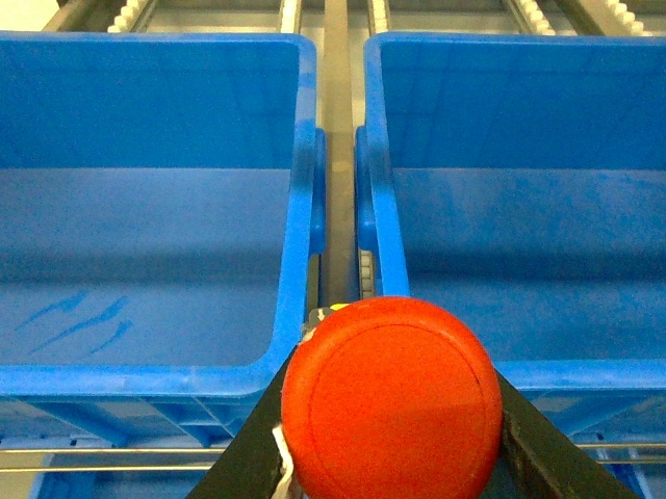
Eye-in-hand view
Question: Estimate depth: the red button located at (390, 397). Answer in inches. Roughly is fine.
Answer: 3 inches from the camera.

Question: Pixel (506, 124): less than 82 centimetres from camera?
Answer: yep

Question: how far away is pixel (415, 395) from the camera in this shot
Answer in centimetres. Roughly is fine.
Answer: It's 7 centimetres away.

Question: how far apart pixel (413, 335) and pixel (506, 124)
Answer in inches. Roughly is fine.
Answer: Just about 17 inches.

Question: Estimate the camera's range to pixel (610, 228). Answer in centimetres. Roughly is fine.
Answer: The depth is 46 centimetres.

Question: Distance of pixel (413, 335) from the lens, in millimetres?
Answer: Estimated at 69 millimetres.

